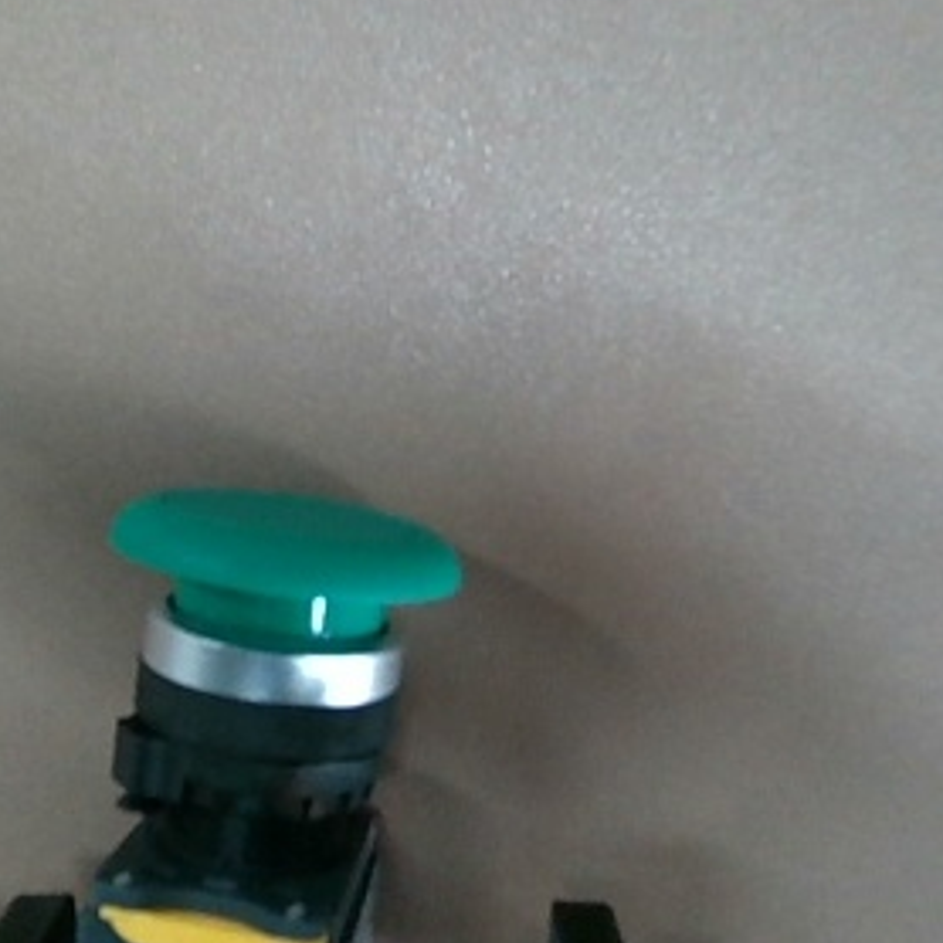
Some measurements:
(1) If I'm looking through this camera, how far away is the green button cap, in m? Tell me briefly.
Solution: Roughly 0.138 m.
